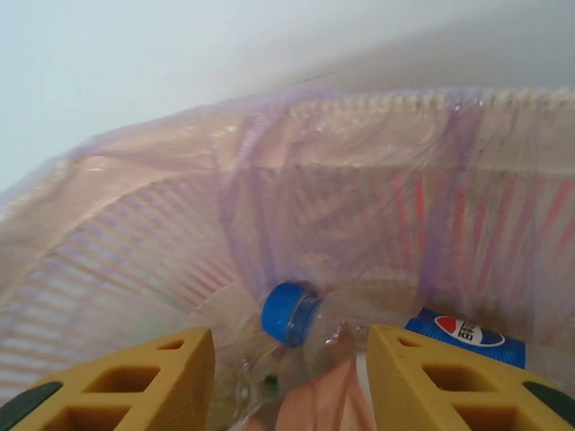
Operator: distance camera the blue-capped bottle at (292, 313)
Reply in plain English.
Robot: The camera's distance to the blue-capped bottle at (292, 313) comes out to 16.8cm.
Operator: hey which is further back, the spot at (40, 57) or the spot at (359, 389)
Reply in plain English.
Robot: Comparing the spot at (40, 57) with the spot at (359, 389), the object at greater depth is the spot at (40, 57).
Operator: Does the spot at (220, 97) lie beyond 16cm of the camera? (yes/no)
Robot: Yes
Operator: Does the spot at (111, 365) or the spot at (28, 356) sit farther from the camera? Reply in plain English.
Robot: Of the two, the spot at (111, 365) and the spot at (28, 356), the farther is the spot at (28, 356).
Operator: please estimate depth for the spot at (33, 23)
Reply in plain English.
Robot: The distance between the lens and the spot at (33, 23) is 30.7cm.
